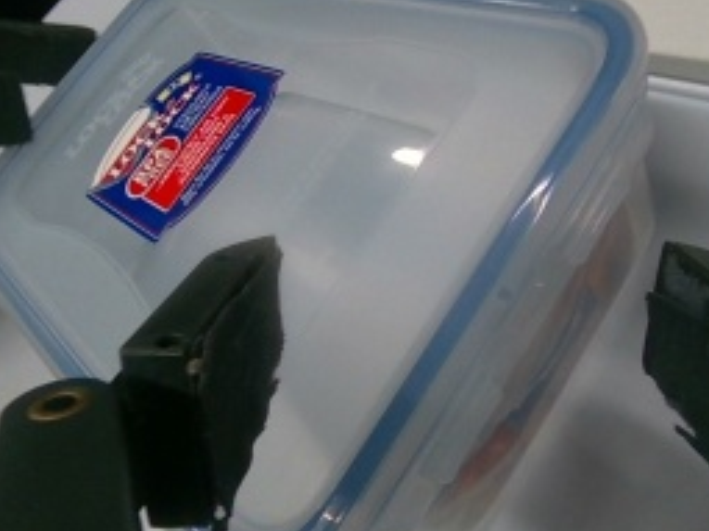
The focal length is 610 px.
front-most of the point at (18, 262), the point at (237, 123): point at (237, 123)
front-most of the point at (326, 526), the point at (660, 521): point at (326, 526)
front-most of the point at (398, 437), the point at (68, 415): point at (68, 415)
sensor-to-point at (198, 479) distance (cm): 7
